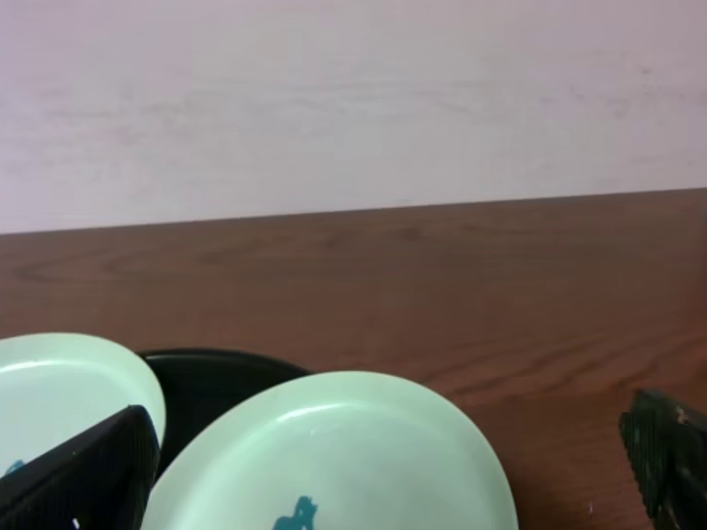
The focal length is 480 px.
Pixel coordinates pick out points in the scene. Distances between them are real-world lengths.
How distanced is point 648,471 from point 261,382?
0.287 metres

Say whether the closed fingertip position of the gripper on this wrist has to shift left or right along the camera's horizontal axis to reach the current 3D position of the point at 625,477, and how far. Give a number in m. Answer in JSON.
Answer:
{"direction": "right", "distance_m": 0.155}

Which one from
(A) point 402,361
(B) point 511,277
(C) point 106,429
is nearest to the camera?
(C) point 106,429

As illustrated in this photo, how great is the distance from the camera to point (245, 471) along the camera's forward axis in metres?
0.273

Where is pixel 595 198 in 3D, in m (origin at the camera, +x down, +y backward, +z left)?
(-0.092, -0.639, -0.333)

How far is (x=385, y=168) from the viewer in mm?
598

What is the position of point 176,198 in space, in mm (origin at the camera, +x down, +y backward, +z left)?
(-81, -588, 214)

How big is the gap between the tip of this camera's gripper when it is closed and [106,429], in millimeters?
49

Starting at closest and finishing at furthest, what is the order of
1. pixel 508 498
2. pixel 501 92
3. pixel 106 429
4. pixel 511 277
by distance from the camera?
pixel 106 429 < pixel 508 498 < pixel 511 277 < pixel 501 92

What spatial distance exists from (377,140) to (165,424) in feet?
1.301

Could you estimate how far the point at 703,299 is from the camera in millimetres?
422

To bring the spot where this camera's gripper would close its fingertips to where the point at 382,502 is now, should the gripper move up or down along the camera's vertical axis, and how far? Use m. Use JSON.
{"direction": "down", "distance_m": 0.092}

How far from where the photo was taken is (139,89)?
0.523 meters

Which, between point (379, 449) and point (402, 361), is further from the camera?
point (402, 361)

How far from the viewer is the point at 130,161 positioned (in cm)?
56.1

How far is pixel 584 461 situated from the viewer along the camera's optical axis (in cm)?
28.3

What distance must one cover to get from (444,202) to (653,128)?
29.2cm

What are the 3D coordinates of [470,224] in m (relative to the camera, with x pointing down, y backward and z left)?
(-0.050, -0.579, -0.143)

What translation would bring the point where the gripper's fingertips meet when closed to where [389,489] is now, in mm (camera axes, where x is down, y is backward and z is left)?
(87, -163, -15)

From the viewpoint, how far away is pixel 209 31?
1.644 feet

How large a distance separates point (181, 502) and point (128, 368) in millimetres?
107

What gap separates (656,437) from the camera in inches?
3.26

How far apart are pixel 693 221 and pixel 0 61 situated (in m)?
0.796

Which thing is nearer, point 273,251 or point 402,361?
point 402,361

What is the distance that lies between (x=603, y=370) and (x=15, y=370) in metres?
0.411

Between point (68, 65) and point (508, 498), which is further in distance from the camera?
point (68, 65)

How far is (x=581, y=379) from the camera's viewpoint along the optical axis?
342mm
